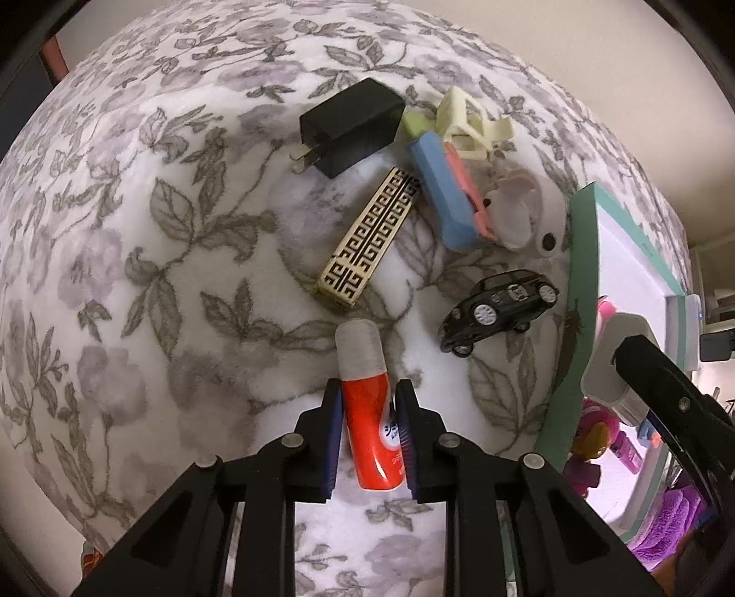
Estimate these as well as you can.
[request] How far off is point (579, 155) from whoever took this picture?
[reply] 19.7 cm.
[request] So how far away from us is the black charger near (352, 126) in this picture?
[reply] 11.0 cm.
[request] Depth reading at point (485, 389)?
[reply] 13.9 cm.
[request] How far away does the cream patterned box near (370, 237) sit from the point where this was shot?
[reply] 13.0 cm.
[request] Distance between the white cap near (365, 368) and the blue-pink case near (453, 193) please
[reply] 9.6 cm.
[request] Need depth of the floral blanket near (138, 230) from the camera.
[reply] 12.1 cm.
[request] depth of point (282, 537)
[reply] 4.5 cm.
[request] How far away from the viewer does the black toy car near (499, 310) sit?
[reply] 11.9 cm.
